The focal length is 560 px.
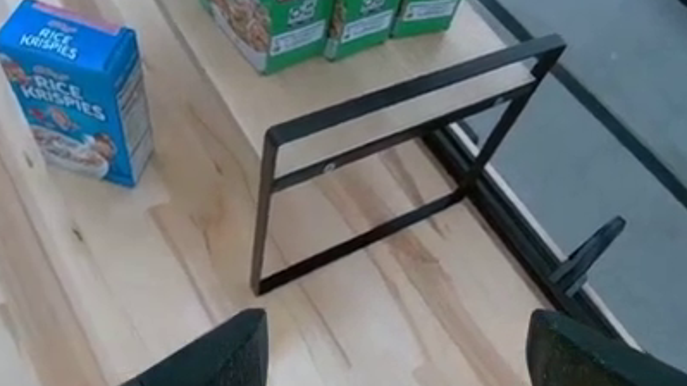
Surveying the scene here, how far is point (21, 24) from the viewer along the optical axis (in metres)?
0.345

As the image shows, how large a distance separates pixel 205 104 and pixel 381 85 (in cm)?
20.7

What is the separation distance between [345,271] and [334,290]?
0.72 inches

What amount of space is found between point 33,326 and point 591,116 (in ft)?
6.093

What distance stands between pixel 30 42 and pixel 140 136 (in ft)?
0.325

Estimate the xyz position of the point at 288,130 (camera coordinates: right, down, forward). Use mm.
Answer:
(-26, -29, 265)

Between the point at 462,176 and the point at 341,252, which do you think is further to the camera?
the point at 462,176

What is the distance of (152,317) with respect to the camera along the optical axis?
15.00 inches

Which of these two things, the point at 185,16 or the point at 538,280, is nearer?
the point at 185,16

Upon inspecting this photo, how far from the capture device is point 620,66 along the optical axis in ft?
6.726

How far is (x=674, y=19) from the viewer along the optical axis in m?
2.289

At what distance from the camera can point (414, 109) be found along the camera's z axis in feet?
1.088

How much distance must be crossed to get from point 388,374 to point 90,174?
0.270 m

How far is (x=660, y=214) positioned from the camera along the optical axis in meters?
1.682

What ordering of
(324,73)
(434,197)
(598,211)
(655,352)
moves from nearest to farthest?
1. (324,73)
2. (434,197)
3. (655,352)
4. (598,211)

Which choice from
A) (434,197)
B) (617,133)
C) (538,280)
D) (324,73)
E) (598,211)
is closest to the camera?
(324,73)

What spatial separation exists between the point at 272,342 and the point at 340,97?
17.6cm

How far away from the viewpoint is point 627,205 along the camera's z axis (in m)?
1.675

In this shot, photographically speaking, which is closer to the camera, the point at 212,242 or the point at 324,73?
the point at 324,73

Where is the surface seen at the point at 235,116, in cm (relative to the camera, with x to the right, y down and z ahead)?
(-5.9, -4.1, 30.9)

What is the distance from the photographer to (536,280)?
454 mm

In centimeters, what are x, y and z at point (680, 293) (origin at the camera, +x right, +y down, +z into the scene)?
(94.8, 28.2, 152.7)

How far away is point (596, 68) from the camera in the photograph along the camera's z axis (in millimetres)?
2016
